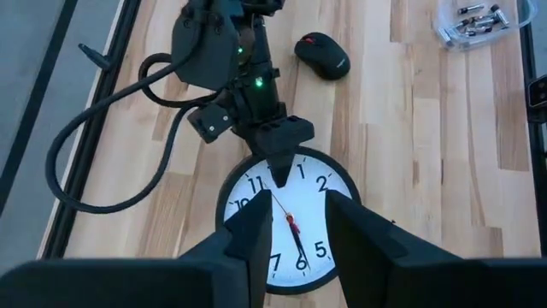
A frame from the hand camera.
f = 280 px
Let me know the depth of the point at <218, 139>. Answer in centimetres. Tell me briefly.
Answer:
Close to 47.5 cm.
Along the viewing direction, how far away is the point at <26, 55>? Answer in centimetres. Tell me briefly.
Answer:
Approximately 152.9 cm.
Measure how far the point at <26, 55> and the point at <474, 125> are from each other. Answer in centimetres. Tell me briefly.
Answer:
Roughly 209.2 cm in a straight line.
In the actual world, the point at <267, 177> is how far from the point at <218, 139>? Answer in centimetres. Tell me briefly.
Answer:
13.3 cm or so.
